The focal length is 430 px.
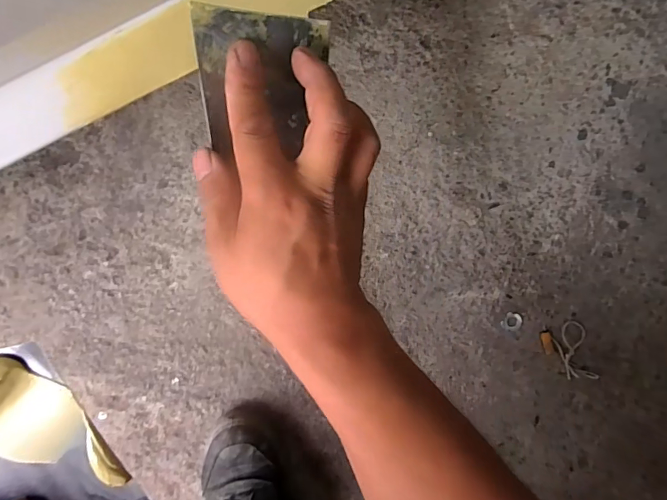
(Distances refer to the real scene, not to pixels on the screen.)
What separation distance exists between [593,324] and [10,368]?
0.558 metres

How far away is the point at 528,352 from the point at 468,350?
7.4 centimetres

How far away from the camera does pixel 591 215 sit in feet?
1.600

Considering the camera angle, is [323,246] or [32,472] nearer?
[323,246]

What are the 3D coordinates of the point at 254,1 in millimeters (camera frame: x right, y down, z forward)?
(-38, -120, 204)

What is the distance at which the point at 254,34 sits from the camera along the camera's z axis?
0.703 ft

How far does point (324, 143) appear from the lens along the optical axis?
20.9 cm

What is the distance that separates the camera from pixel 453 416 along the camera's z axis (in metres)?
0.258

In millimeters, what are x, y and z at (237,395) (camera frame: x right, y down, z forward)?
(-115, 175, 526)

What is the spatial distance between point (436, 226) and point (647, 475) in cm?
42.7

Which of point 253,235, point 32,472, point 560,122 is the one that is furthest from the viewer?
point 560,122

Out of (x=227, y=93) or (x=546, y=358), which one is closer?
(x=227, y=93)

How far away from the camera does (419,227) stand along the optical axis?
1.607 ft

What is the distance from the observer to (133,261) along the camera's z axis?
0.506 meters

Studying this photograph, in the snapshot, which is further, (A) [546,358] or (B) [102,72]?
(A) [546,358]

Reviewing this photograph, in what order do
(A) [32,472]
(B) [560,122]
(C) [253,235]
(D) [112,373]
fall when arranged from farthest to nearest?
(D) [112,373]
(B) [560,122]
(A) [32,472]
(C) [253,235]

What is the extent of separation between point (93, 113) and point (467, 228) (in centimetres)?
39.0

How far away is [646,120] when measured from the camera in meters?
0.473

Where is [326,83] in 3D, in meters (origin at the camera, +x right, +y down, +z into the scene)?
(-0.003, -0.083, 0.209)

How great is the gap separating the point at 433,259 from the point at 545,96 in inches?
8.94

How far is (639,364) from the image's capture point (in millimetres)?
512

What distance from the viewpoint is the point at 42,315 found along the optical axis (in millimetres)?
511

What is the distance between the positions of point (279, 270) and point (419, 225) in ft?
1.017
